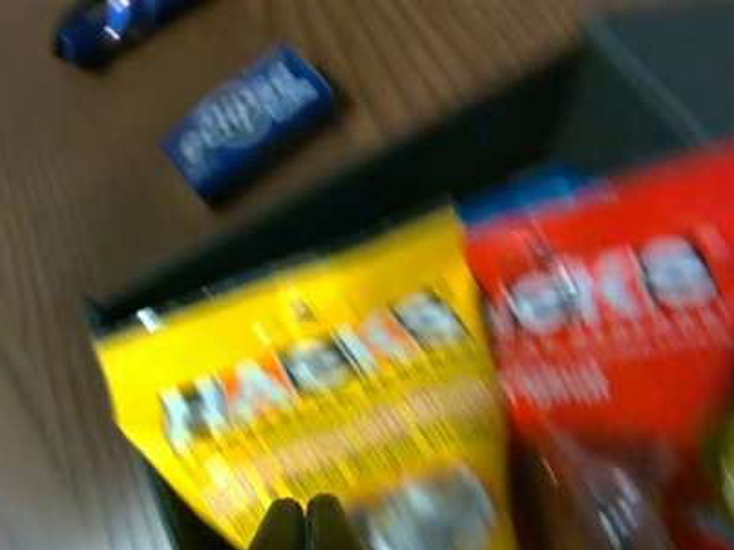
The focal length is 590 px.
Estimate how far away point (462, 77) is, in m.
0.280
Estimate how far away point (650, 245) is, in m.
0.161
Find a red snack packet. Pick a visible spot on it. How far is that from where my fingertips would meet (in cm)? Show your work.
Where the fingertips would meet: at (294, 543), depth ≈ 9.5 cm
Red snack packet: at (632, 280), depth ≈ 16.1 cm
Ahead = object depth − fingertip depth = 16.1 − 9.5 = 6.6 cm
Right of the fingertips ≈ 9.2 cm
Down from the fingertips ≈ -4.7 cm
Straight-line distance = √(ahead² + right² + down²) = √(6.6² + 9.2² + (-4.7)²) = 12.3 cm
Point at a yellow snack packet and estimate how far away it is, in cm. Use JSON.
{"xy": [307, 386], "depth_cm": 16.1}
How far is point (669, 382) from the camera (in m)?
0.149
